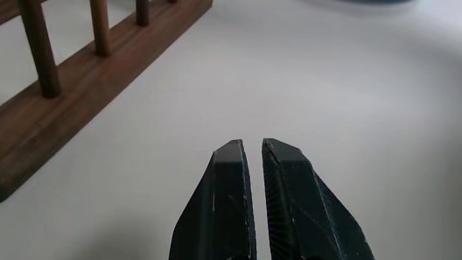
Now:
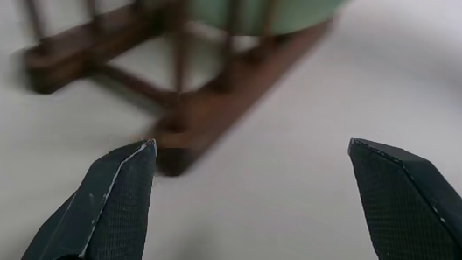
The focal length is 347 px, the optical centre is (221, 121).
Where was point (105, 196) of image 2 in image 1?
on the gripper
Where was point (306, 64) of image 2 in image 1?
[175, 43]
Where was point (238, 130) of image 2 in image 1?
[81, 134]
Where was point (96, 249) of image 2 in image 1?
on the gripper
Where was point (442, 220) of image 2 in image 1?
on the gripper
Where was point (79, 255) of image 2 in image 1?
on the gripper
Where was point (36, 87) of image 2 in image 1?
out of view
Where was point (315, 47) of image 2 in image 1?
[188, 22]
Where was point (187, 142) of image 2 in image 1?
out of view
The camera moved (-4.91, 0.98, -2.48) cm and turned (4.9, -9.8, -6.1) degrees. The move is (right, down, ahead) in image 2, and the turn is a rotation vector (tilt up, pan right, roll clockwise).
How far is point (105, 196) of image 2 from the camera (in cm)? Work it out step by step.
Same point in image 1: it moves with the camera, so can't triangulate
Depth: about 6.7 cm
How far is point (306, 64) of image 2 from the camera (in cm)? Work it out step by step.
Same point in image 1: (175, 43)
Lens distortion: small
With the camera's turn undone = (175, 43) rotated by (-4.9, 9.8, 6.1) degrees = (242, 73)
Parallax in x = 242 - 306 = -64 px
Pixels from centre = 242 - 221 = 21 px
Depth = (focal length * move right - pixels from centre * move ahead) / parallax = (347 * (-4.91) - 21 * (-2.48)) / (-64) = (-1703.77 - (-52.08)) / (-64) = -1651.69 / (-64) = 25.8 cm
